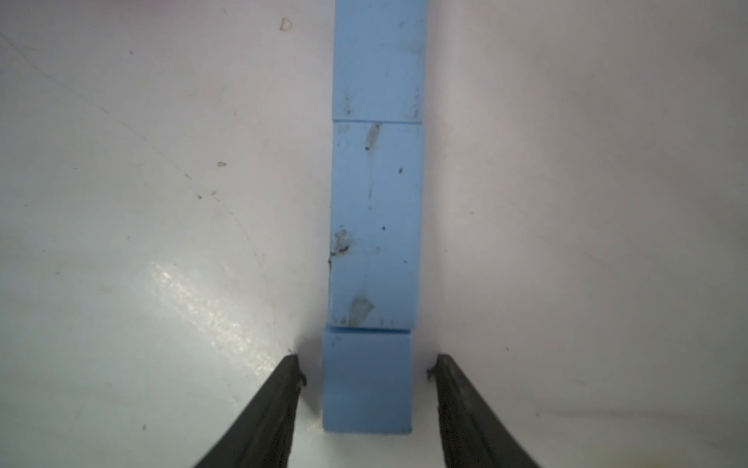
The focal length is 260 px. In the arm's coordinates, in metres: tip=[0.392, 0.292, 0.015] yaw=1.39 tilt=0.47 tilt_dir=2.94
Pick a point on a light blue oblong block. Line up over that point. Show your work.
Light blue oblong block: pixel (378, 151)
Going straight down, the gripper lands at: (366, 374)
Error right in the image ≈ 0.003 m
Error up in the image ≈ 0.073 m
Image right, in the arm's axes = (cos(yaw), sin(yaw)) = (cos(1.39), sin(1.39)) = (0.180, 0.984)
Image up, in the arm's axes = (-sin(yaw), cos(yaw)) = (-0.984, 0.180)
Move = error right * image right + error up * image up = 0.003 * (0.180, 0.984) + 0.073 * (-0.984, 0.180) = (-0.071, 0.016) m
Target = tip + move = (0.392, 0.292) + (-0.071, 0.016) = (0.321, 0.308) m
Length of the move = sqrt((-0.071)^2 + 0.016^2) = 0.073 m
Lined up already (within 0.02 m)? 0.073 >= 0.02, so no
